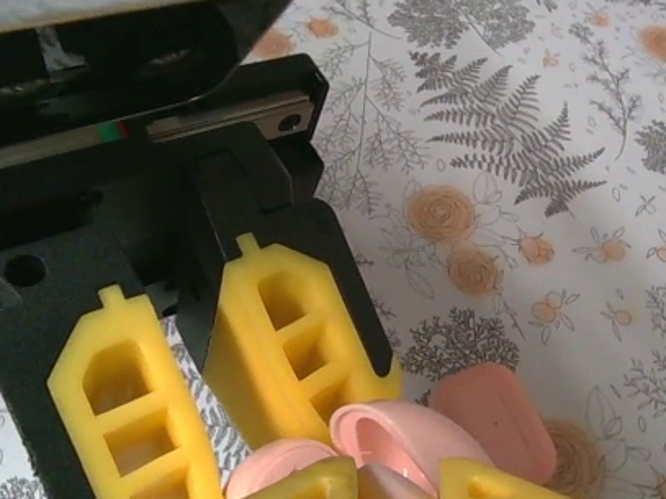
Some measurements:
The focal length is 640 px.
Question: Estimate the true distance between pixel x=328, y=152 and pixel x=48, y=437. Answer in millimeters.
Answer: Around 300 mm.

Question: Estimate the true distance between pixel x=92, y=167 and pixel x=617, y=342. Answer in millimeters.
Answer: Around 281 mm.

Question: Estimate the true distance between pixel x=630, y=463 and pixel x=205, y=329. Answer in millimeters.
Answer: Around 232 mm.

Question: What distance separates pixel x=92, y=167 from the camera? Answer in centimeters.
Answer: Around 11.8 cm.

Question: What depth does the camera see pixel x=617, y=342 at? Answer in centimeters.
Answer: Around 31.7 cm.

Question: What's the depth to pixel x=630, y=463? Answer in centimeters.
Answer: Around 28.3 cm.

